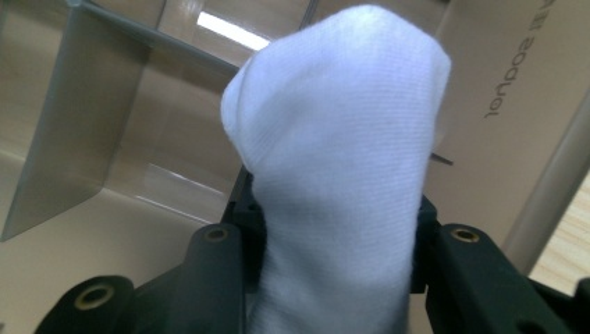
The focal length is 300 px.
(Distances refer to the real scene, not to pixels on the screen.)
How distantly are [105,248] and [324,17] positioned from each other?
0.125m

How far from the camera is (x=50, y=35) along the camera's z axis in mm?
126

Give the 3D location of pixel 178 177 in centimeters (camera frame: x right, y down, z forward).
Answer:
(-5.4, 0.5, 14.0)

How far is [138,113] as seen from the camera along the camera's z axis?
13.4 centimetres

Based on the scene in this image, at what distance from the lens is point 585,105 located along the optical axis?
0.062 m

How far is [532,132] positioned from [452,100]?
0.039 metres

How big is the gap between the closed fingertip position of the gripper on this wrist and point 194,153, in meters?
0.062

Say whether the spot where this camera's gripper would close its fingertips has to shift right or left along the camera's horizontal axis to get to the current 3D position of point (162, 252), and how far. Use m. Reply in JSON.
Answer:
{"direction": "left", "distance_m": 0.060}

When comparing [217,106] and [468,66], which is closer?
[468,66]

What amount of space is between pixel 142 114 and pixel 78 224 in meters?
0.052

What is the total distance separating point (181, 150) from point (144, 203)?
1.22 inches

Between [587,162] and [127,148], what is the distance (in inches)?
6.14

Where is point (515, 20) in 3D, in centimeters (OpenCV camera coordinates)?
(6.7, -4.4, 9.1)

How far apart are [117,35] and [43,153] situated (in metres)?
0.045

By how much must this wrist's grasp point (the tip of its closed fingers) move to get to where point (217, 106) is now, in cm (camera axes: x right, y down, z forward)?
(-4.3, -3.3, 2.3)

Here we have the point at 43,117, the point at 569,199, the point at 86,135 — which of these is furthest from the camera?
the point at 86,135

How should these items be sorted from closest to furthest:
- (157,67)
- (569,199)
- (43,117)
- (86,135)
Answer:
(569,199), (43,117), (86,135), (157,67)

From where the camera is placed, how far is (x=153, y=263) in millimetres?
109

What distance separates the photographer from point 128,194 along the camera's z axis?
0.140 m

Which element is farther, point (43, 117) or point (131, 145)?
point (131, 145)

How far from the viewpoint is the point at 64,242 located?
101 mm

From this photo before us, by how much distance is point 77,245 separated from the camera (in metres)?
0.102

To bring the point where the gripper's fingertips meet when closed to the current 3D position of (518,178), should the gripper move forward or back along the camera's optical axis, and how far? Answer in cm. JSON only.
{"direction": "back", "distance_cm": 4.3}

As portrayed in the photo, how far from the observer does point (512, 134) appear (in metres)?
0.076

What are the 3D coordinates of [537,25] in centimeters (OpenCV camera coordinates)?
(6.6, -3.8, 8.2)

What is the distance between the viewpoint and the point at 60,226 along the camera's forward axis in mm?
107
